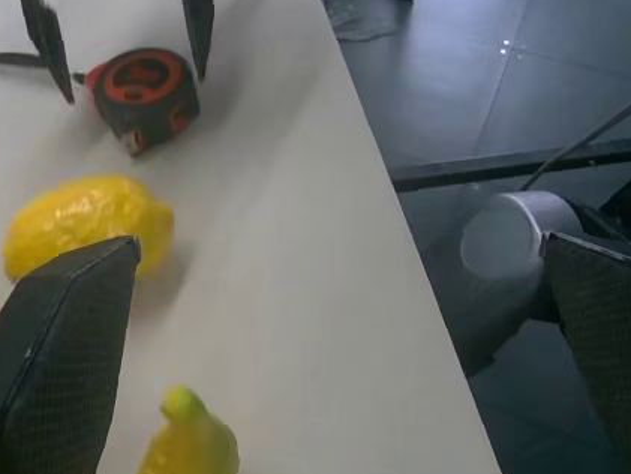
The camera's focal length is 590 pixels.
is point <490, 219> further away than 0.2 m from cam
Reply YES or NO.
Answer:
YES
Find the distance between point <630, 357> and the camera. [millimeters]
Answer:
approx. 82 mm
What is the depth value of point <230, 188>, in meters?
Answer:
approx. 0.313 m
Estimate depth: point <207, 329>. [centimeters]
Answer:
approx. 26.6 cm
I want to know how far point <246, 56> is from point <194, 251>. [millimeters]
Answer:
approx. 153 mm
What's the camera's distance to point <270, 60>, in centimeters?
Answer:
approx. 37.6 cm
